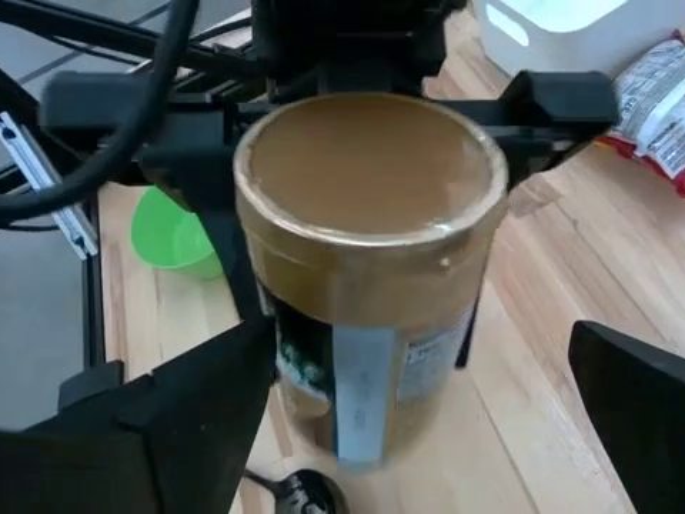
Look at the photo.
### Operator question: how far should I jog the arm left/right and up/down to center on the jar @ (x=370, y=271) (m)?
left by 0.013 m, up by 0.023 m

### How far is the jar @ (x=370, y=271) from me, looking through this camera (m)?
about 0.087 m

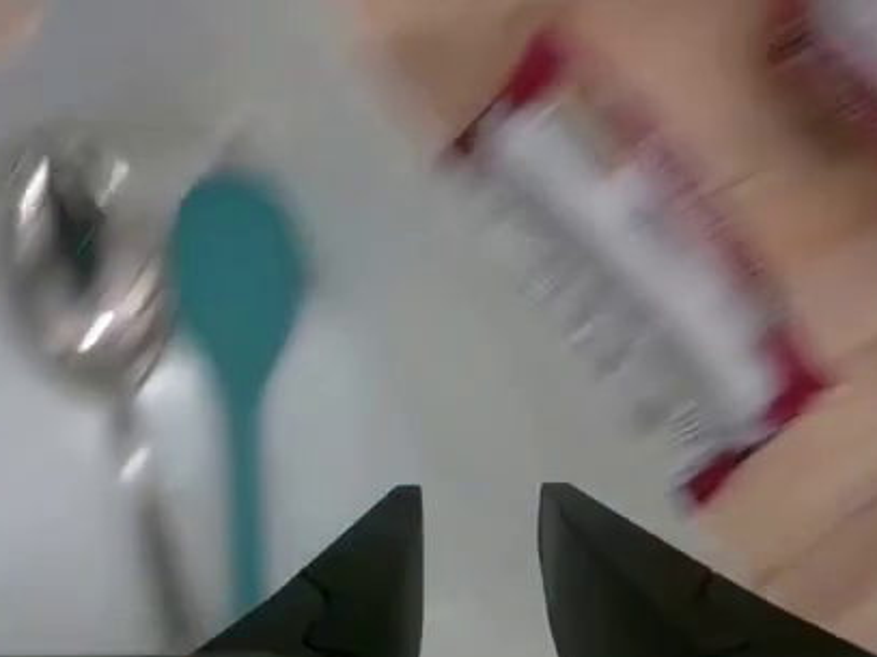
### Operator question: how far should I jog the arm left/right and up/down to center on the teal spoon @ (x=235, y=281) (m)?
left by 0.065 m, up by 0.018 m

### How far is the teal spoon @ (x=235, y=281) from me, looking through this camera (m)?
about 0.199 m

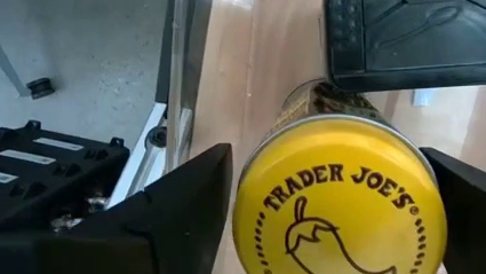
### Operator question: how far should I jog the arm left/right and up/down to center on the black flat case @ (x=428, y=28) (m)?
right by 0.026 m, up by 0.038 m

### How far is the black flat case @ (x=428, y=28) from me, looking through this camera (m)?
about 0.100 m

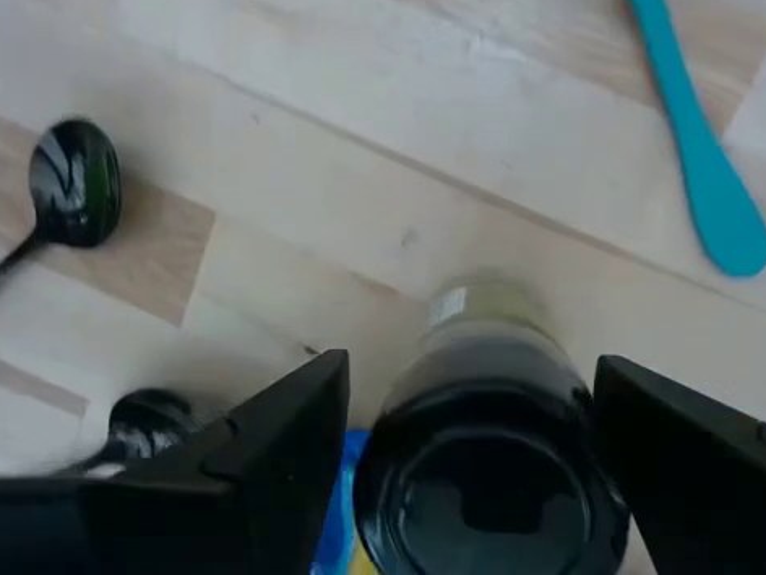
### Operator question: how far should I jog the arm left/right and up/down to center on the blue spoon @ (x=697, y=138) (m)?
right by 0.074 m, up by 0.041 m

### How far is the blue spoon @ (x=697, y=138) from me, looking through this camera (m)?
about 0.164 m

